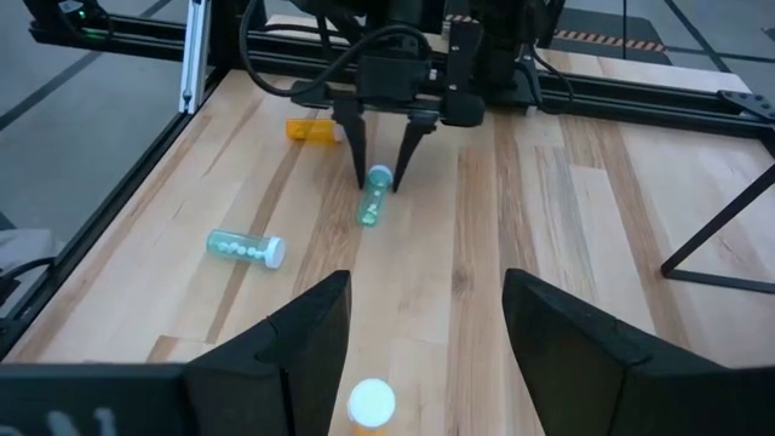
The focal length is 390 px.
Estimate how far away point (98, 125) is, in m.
1.660
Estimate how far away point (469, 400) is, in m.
0.283
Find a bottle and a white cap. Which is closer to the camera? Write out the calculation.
Bottle: at (244, 247), depth: about 33.2 cm
White cap: at (372, 397), depth: about 22.2 cm
Comparison: 22.2 < 33.2
Closer: white cap
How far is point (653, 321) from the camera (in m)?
0.334
